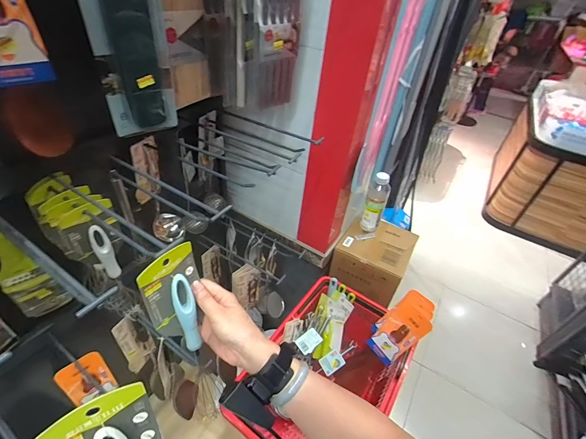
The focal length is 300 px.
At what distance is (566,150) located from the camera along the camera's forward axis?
2.15 metres

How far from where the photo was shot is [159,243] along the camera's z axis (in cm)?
36.0

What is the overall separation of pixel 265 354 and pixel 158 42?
462 mm

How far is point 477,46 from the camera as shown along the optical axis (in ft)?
3.85

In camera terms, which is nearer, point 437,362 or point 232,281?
point 232,281

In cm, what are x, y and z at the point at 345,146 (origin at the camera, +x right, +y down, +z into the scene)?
(13.0, -17.9, 74.0)

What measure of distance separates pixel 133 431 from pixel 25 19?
1.494 ft

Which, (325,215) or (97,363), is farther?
(325,215)

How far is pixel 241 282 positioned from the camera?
2.670ft

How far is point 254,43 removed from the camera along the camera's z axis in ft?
1.74

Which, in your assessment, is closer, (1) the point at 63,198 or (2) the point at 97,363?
(1) the point at 63,198

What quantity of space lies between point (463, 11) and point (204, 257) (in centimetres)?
112.4

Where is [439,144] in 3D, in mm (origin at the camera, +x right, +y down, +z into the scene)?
(695, -354, 1426)

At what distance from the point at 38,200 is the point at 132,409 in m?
0.39

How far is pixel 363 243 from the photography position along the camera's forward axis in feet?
3.23

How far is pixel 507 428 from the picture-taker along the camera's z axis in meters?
1.39

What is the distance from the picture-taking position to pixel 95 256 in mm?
512

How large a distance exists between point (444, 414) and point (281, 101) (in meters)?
1.69

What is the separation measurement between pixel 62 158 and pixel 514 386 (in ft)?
6.42

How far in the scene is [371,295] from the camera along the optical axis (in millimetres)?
974

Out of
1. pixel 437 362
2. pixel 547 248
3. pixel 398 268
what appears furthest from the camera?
pixel 547 248

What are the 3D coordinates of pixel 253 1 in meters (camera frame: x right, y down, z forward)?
(-0.064, -0.355, 0.489)

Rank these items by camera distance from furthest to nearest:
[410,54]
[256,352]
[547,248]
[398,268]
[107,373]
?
[547,248] > [398,268] > [410,54] > [107,373] > [256,352]
